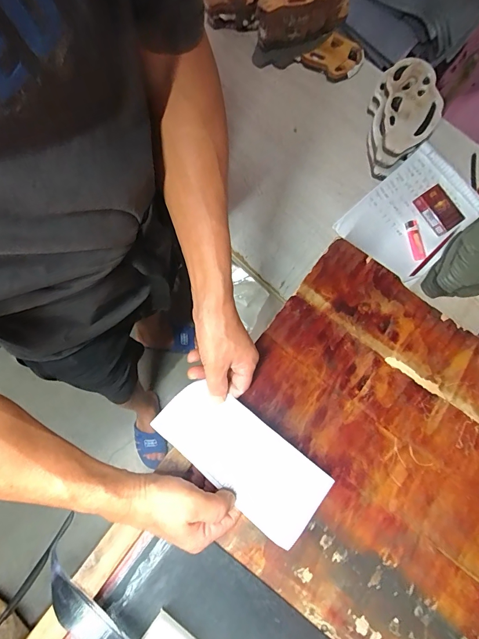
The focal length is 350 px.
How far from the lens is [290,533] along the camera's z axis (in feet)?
1.207

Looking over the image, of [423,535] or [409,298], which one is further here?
[409,298]

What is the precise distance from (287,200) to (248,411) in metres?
0.463

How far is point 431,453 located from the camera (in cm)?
48.3

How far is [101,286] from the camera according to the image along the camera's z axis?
41.8 cm

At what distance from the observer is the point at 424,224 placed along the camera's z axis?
0.736 metres

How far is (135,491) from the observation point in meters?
0.350

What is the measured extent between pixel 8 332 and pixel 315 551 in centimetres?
46.7

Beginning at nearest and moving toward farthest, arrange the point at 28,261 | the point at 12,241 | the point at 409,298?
1. the point at 12,241
2. the point at 28,261
3. the point at 409,298

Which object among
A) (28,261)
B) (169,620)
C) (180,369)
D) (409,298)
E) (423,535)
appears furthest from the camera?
(180,369)

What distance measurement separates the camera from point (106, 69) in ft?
0.843

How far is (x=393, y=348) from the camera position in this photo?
51.8 centimetres

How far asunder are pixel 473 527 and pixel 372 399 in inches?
7.77

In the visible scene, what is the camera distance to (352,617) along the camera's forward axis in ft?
1.384

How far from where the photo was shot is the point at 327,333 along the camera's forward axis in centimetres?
51.8

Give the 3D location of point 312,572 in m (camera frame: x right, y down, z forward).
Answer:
(0.089, 0.313, 0.432)

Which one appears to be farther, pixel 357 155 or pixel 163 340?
pixel 163 340

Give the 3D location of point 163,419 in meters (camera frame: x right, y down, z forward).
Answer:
(-0.096, 0.125, 0.431)

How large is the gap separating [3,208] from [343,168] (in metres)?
0.694

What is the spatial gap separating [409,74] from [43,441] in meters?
0.938

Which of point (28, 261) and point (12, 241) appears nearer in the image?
point (12, 241)

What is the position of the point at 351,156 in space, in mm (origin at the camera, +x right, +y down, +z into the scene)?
(240, -353, 776)

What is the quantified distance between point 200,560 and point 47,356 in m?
0.343
